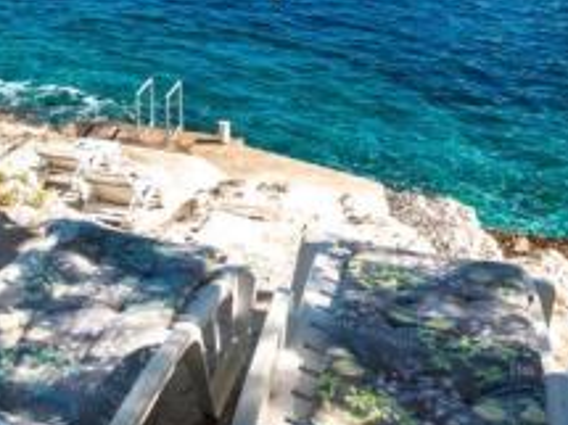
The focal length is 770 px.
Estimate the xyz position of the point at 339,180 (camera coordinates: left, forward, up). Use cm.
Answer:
(-55, 933, 36)

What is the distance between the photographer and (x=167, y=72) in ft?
48.9

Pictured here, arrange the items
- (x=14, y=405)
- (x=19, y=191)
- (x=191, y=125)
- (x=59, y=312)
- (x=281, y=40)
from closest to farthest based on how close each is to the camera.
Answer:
1. (x=14, y=405)
2. (x=59, y=312)
3. (x=19, y=191)
4. (x=191, y=125)
5. (x=281, y=40)

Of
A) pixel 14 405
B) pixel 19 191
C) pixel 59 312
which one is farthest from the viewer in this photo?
pixel 19 191

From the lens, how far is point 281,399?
2575 millimetres

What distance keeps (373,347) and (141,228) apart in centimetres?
367

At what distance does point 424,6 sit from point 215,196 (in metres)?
15.4

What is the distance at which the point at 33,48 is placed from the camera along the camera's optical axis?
52.1ft

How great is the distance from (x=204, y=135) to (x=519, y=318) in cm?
814

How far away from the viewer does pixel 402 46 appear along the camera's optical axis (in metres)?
18.0

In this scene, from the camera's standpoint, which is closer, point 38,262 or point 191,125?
point 38,262

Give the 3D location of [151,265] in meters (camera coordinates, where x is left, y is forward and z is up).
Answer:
(0.58, 3.33, -0.23)

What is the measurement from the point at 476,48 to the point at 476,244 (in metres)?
11.3

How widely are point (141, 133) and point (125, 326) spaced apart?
8253 mm

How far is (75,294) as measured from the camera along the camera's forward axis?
3095 mm

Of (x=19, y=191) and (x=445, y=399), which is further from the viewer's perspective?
(x=19, y=191)

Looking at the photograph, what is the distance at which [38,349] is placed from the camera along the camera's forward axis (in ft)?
8.97

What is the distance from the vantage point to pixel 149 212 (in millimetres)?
6959

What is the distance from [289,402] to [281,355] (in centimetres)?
23

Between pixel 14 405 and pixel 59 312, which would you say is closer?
pixel 14 405

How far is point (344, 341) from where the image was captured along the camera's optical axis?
9.96 feet

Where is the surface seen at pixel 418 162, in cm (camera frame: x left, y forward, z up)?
(-176, 1181, 71)

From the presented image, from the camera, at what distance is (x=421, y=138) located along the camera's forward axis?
41.9ft
